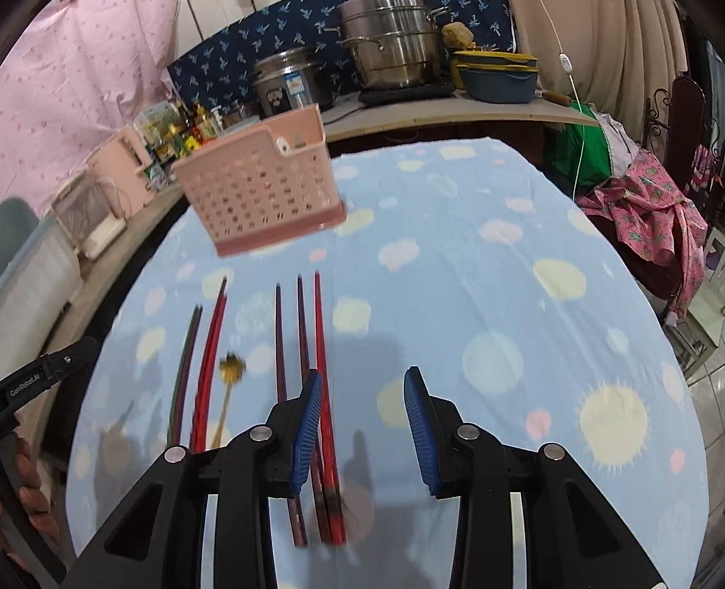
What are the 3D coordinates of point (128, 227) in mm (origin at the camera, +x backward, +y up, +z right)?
(-541, 173, -582)

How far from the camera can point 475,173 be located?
14.72 inches

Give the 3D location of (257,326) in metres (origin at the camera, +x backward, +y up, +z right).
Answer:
(-0.262, -0.030, -0.099)

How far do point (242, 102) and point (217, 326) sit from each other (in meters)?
1.224

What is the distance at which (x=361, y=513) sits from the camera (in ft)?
0.461

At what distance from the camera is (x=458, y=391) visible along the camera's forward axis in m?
0.180

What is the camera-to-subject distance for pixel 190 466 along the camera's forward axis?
59mm

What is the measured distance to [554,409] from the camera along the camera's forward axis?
0.498ft

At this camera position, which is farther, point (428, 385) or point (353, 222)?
point (353, 222)

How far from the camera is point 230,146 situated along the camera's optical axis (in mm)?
260

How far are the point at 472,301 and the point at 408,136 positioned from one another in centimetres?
55.6

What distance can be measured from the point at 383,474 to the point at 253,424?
10.5cm

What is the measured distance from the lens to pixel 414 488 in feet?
0.476

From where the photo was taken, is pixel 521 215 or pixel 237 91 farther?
pixel 237 91

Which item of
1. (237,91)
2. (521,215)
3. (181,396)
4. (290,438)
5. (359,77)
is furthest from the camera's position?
(237,91)

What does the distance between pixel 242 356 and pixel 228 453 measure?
19.2cm

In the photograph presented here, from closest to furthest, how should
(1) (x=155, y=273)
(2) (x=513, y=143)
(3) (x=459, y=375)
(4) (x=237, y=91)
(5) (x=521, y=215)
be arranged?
(3) (x=459, y=375), (5) (x=521, y=215), (1) (x=155, y=273), (2) (x=513, y=143), (4) (x=237, y=91)

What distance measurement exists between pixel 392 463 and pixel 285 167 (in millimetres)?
296

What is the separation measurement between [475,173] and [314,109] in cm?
23.7

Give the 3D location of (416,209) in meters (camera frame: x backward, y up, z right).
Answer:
(-0.333, 0.101, 0.063)

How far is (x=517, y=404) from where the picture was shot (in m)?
0.163

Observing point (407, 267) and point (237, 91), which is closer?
point (407, 267)

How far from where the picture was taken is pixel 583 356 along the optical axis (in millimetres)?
168
